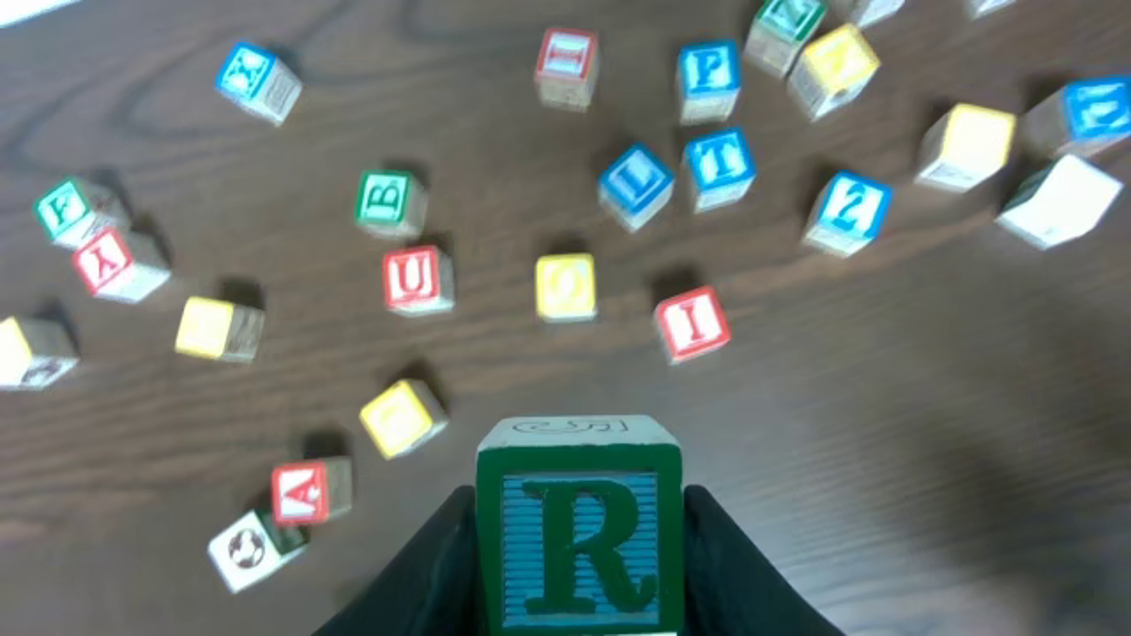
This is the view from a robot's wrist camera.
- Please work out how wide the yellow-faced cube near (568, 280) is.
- 31 mm.
